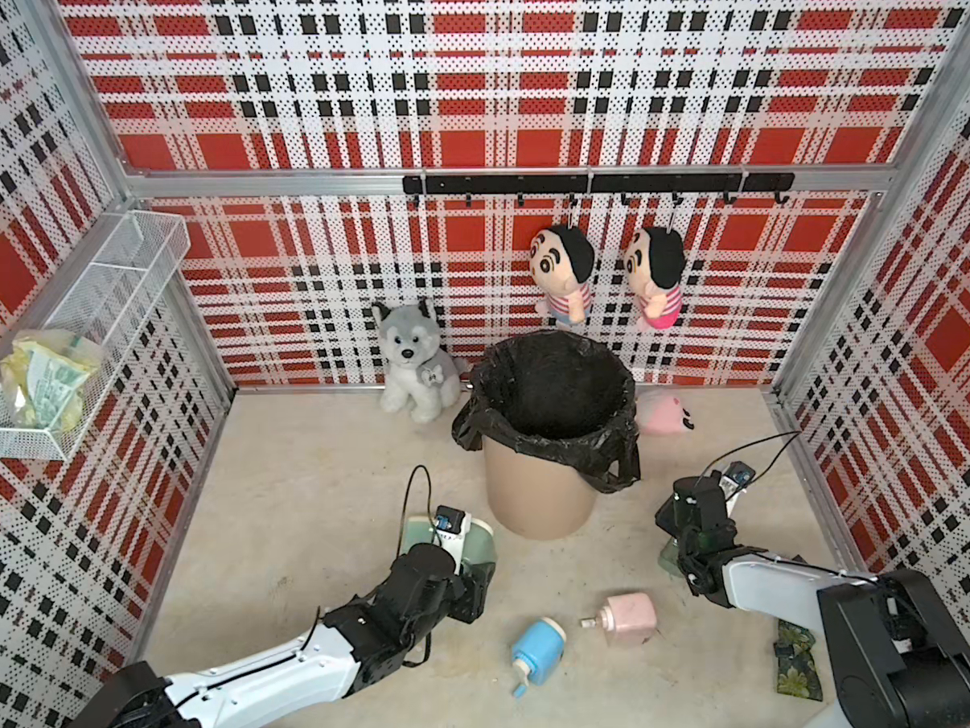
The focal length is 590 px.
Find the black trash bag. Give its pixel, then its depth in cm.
(556, 392), 98.8 cm
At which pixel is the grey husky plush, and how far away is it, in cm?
(422, 378), 111.0 cm
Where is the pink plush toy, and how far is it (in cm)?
(666, 416), 109.6 cm
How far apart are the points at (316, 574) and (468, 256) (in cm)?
60.8
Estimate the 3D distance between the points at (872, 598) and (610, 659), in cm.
44.2
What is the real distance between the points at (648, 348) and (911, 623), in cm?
80.4
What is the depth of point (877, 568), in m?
1.000
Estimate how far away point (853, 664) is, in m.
0.477
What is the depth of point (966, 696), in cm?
45.7
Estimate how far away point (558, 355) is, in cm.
94.5
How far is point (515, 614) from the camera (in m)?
0.926
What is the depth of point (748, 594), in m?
0.650
